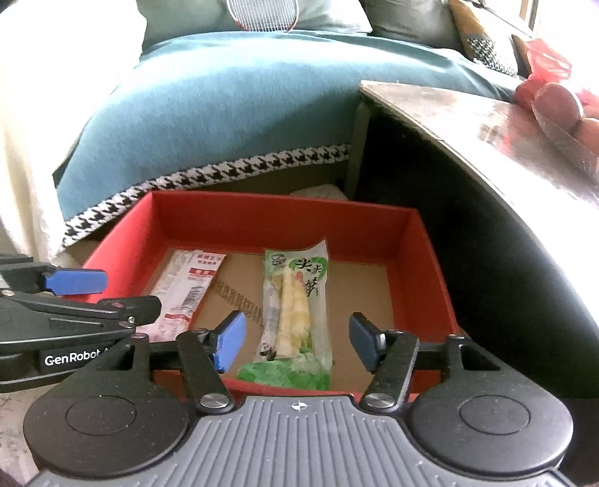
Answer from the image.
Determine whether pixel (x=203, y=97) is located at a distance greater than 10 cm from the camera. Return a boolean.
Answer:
True
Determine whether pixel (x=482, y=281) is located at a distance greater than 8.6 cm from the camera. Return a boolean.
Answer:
True
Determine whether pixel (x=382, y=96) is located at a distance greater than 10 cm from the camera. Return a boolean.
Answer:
True
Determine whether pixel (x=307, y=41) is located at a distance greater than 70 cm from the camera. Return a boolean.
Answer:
False
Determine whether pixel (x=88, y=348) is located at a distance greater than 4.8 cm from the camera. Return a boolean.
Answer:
True
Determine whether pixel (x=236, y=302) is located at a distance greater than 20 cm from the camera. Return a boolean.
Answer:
True
